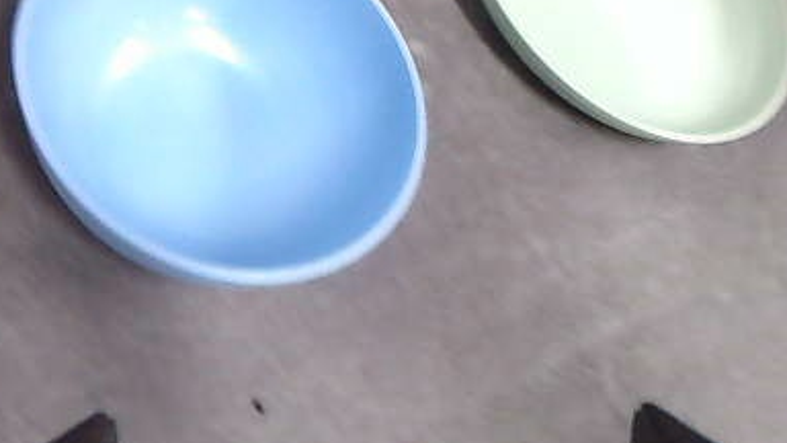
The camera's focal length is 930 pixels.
If the blue bowl @ (220,89) were knocked straight sideways toward the closer of the photo's left and right edges, which edge would it head for, right or left?
A: right B: left
Answer: B
Hooking the blue bowl @ (220,89) and towing it leftward across the picture would take it which way, away from the centre or toward the centre?
A: toward the centre B: away from the centre
Answer: B
